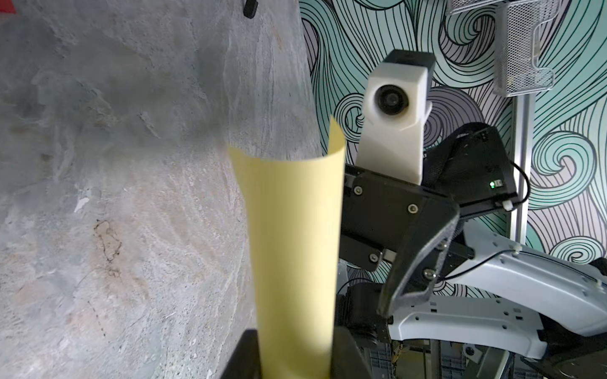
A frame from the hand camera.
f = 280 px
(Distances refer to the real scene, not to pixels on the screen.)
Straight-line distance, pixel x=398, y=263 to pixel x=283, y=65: four hundred twenty-three millimetres.
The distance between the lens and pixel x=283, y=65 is four hundred ninety-six millimetres.
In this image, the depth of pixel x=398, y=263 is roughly one hundred sixty-five millimetres.
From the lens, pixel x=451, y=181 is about two hundred sixty-nine millimetres away.
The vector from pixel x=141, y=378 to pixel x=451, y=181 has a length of three hundred six millimetres.
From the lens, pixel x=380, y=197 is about two hundred seventeen millimetres away.
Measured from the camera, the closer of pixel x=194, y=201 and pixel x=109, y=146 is pixel x=109, y=146.
